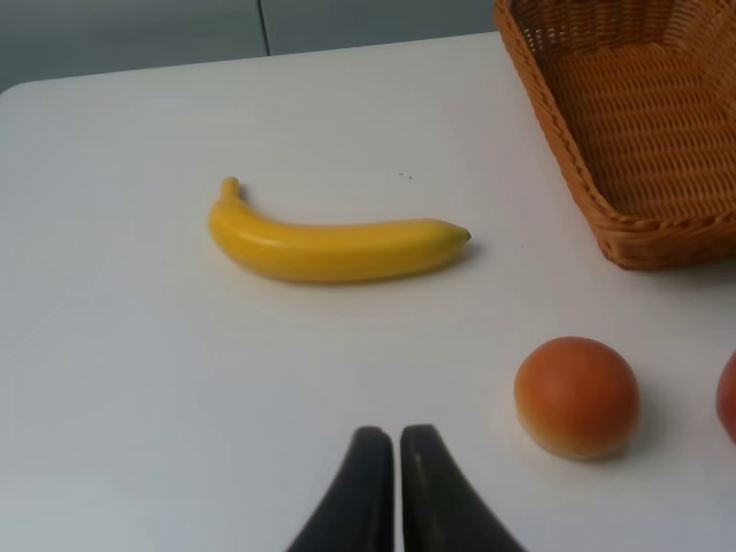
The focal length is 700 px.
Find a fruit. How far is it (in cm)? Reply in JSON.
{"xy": [575, 396], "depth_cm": 36.9}
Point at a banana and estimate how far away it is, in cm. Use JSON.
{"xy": [332, 244], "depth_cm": 45.6}
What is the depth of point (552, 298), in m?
0.464
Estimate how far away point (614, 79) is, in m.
0.581
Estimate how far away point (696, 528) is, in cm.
36.9
